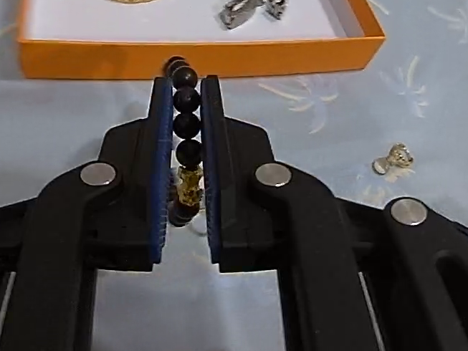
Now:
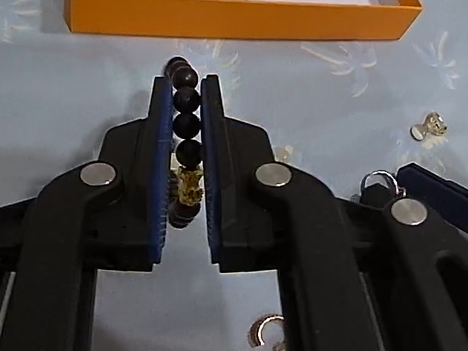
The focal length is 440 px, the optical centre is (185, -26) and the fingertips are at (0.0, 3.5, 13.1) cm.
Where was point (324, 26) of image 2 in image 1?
[282, 61]
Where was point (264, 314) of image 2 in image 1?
out of view
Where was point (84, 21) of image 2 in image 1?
[39, 66]
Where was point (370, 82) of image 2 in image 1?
[330, 116]
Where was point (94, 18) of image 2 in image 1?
[45, 66]
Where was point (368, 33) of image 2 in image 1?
[328, 66]
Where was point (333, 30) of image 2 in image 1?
[292, 65]
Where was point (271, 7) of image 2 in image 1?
[227, 45]
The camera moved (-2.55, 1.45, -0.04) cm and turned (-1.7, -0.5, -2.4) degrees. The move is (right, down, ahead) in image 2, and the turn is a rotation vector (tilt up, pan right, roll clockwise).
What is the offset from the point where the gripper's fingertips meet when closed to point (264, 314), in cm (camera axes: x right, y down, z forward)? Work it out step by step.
In image 1: out of view, so can't triangulate
Estimated depth ~ 13.4 cm
Right of the camera ~ 3.1 cm
Down from the camera ~ 13.5 cm
From the fingertips = (right, down, depth) - fingertips = (3.1, 13.5, 13.4) - (0.0, 3.5, 13.1) = (3.1, 10.0, 0.3) cm
Between the fingers? no
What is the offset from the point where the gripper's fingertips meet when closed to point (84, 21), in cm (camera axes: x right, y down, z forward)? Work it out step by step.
In image 1: (39, 66)
Lens distortion: too large to triangulate
Estimated depth ~ 20.9 cm
Right of the camera = (x - centre x) * depth / focal length = (84 - 185) * 20.9 / 440 = -4.8 cm
Down from the camera = (y - centre y) * depth / focal length = (21 - (-26)) * 20.9 / 440 = 2.2 cm
From the fingertips = (right, down, depth) - fingertips = (-4.8, 2.2, 20.9) - (0.0, 3.5, 13.1) = (-4.8, -1.3, 7.8) cm
Between the fingers? no
